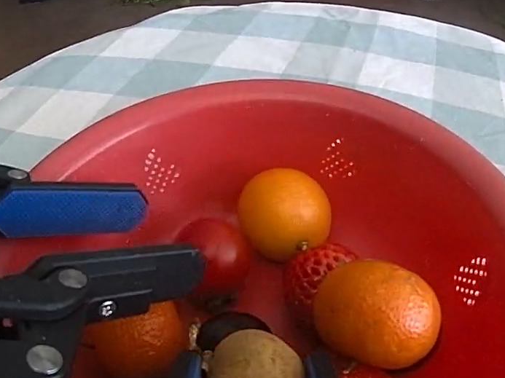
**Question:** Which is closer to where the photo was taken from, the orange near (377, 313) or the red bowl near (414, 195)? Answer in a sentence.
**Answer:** The orange is the nearer one.

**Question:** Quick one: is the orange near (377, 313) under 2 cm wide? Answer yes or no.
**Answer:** No

